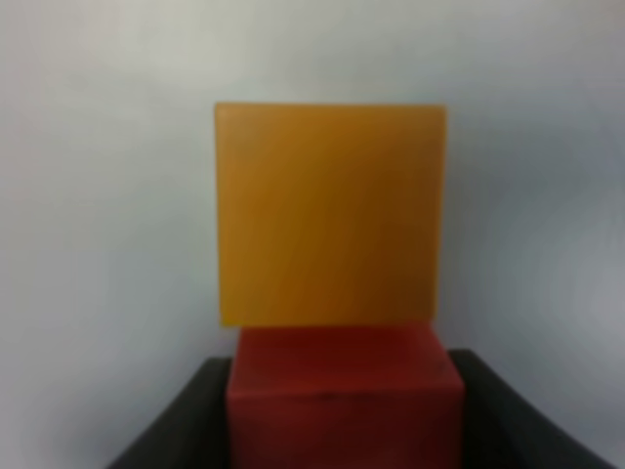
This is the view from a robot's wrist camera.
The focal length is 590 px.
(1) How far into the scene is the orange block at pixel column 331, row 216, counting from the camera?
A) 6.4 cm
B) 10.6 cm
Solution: B
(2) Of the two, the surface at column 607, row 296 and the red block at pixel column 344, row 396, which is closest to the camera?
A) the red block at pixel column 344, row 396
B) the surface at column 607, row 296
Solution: A
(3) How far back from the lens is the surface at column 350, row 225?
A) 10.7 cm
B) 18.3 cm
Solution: A
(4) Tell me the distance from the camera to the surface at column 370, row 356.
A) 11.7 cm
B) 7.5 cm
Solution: A
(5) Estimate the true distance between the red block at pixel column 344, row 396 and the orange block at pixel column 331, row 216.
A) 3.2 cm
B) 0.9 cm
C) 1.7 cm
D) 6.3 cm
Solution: A
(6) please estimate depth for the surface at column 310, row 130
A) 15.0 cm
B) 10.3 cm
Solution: B
